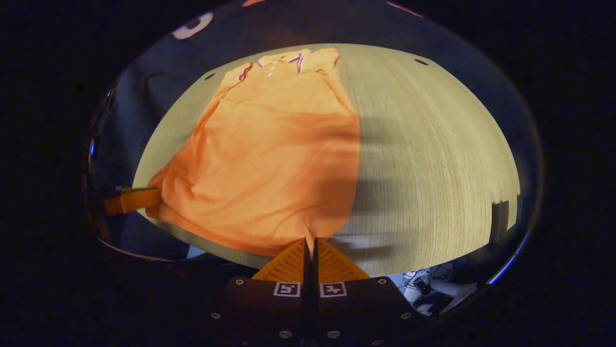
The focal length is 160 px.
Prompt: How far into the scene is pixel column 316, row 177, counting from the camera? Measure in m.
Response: 0.153 metres.

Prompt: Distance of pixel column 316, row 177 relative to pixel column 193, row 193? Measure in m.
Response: 0.163 metres.

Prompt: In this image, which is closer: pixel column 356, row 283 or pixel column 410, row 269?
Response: Pixel column 356, row 283.

